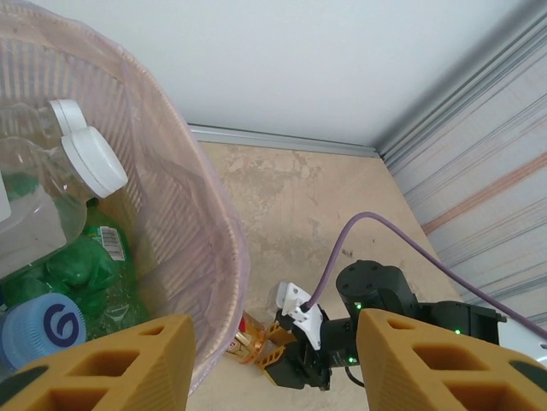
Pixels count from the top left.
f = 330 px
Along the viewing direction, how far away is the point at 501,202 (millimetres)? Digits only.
800
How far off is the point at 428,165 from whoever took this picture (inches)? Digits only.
37
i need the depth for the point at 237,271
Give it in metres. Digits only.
0.18
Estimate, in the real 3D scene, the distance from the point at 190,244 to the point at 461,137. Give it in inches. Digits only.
35
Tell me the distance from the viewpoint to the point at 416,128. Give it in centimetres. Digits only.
96
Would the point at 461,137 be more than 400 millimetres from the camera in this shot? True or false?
true
